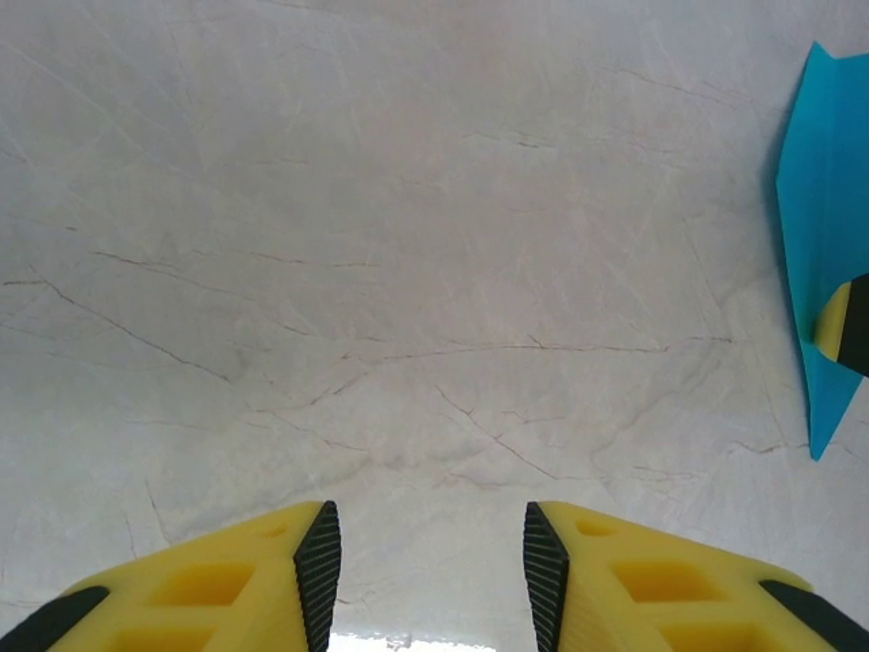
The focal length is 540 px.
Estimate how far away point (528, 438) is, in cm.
20.3
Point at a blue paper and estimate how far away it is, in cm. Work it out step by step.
Pixel: (822, 184)
Endpoints: (822, 48), (822, 453)
Size in pixels = 453 - 48 = 405 px
Real size: about 20.3 cm
Distance = focal length * real size / size in pixels = 540 * 20.3 / 405 = 27.1 cm
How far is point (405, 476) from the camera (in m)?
0.187
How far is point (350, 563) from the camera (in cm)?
17.8
